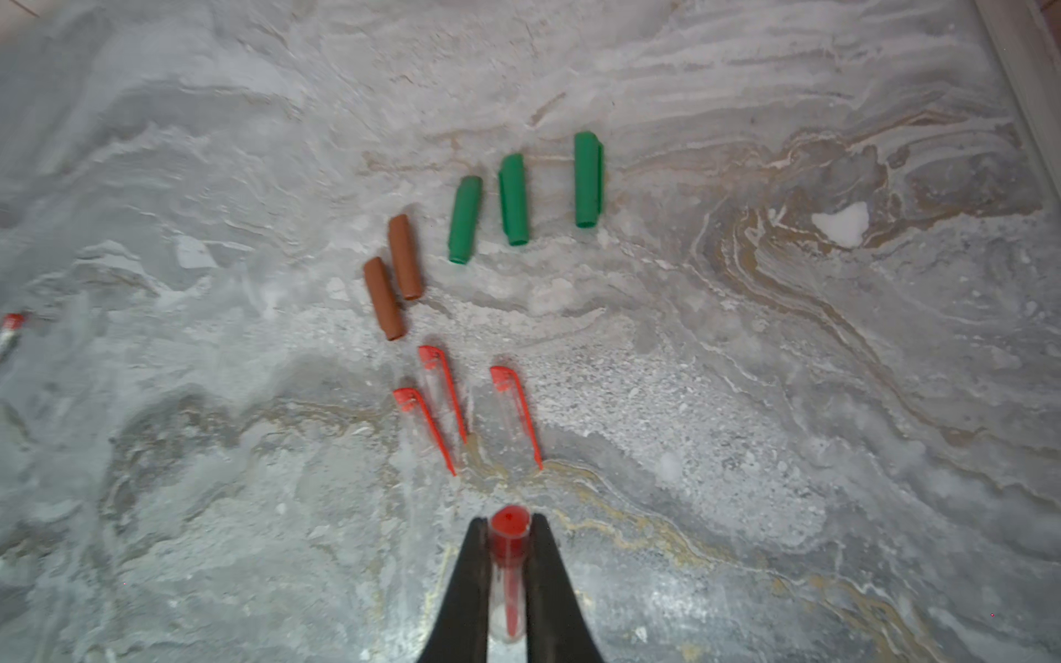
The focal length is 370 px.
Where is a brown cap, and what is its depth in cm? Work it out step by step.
Pixel: (399, 236)
Edges: (397, 216), (412, 299)
Size in pixels = √((412 − 397)² + (299 − 216)²) = 84 px
Physical size ≈ 4.3 cm
Distance = focal length × physical size / size in pixels = 370 × 4.3 / 84 = 18.9 cm
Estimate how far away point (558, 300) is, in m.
0.187
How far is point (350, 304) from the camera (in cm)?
21.3
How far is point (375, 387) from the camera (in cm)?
20.6
